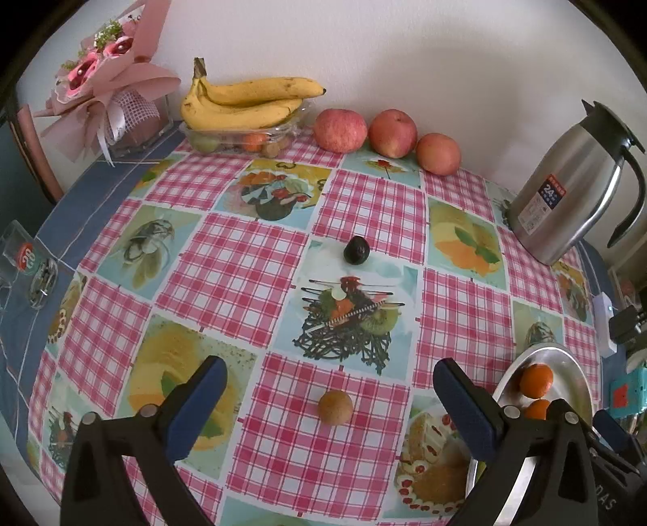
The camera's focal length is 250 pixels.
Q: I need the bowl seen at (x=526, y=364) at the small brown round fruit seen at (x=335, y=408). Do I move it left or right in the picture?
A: left
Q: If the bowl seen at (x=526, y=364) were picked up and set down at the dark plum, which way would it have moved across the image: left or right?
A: left
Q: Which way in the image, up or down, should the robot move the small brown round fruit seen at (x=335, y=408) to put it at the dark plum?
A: up
